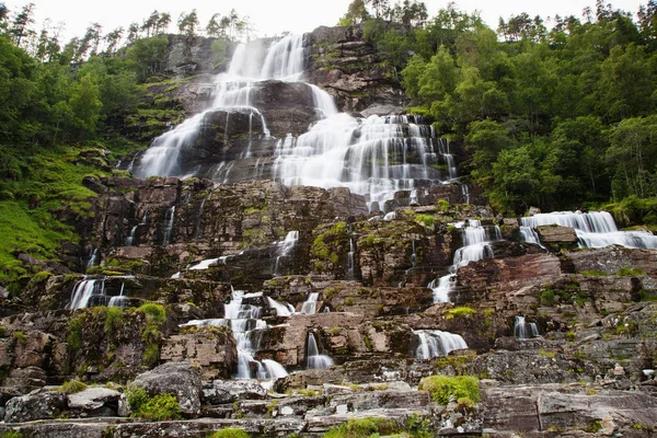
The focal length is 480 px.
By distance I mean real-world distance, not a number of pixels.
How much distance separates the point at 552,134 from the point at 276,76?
42930mm

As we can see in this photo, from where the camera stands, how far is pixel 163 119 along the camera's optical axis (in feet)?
181

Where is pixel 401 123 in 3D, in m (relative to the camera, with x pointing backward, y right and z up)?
(-46.78, 7.09, 9.33)

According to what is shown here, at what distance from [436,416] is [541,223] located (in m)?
24.4

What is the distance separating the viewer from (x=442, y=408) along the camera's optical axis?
21.6 ft

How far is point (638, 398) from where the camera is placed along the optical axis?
6.57m

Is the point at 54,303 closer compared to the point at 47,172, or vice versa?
the point at 54,303

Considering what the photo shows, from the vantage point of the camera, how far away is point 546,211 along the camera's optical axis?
116 feet

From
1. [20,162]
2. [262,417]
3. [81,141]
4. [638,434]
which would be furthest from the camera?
[81,141]

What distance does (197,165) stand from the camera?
153 ft

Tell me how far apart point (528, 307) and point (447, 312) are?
13.9ft

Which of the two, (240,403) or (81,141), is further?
(81,141)

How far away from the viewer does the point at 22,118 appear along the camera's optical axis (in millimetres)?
41094

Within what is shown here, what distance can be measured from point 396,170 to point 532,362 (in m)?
30.7

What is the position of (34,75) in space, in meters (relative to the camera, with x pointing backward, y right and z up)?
(-43.03, -26.32, 12.89)

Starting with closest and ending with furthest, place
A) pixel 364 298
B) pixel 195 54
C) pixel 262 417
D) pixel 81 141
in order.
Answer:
pixel 262 417, pixel 364 298, pixel 81 141, pixel 195 54

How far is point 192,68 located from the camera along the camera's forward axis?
248 feet

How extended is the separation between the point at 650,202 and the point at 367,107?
35.4 metres

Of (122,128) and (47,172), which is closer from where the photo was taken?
(47,172)

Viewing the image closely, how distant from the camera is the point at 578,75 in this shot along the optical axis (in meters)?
47.2

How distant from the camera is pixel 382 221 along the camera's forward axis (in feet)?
92.4

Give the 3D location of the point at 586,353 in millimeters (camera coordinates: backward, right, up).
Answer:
(-12461, 6686, -3478)

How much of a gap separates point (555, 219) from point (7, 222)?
34.8 meters
